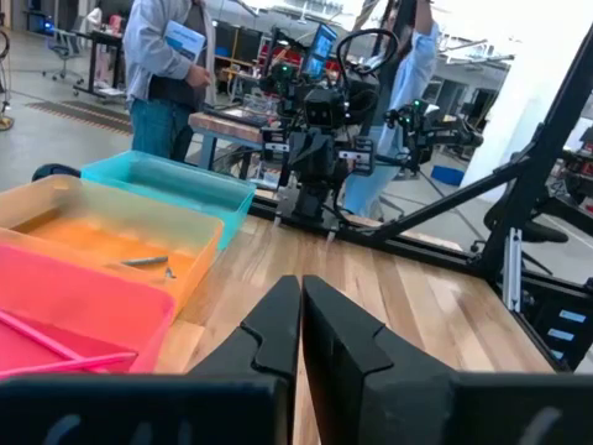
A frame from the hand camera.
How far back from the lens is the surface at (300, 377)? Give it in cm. 39.8 cm or so.
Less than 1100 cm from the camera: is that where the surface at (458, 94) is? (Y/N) Y
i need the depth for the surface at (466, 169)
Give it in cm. Roughly 439.5 cm from the viewpoint.
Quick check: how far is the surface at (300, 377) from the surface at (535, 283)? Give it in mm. About 575 mm.
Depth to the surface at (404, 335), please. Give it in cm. Roughly 52.2 cm.
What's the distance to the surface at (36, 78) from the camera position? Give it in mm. Maybe 4825 mm.
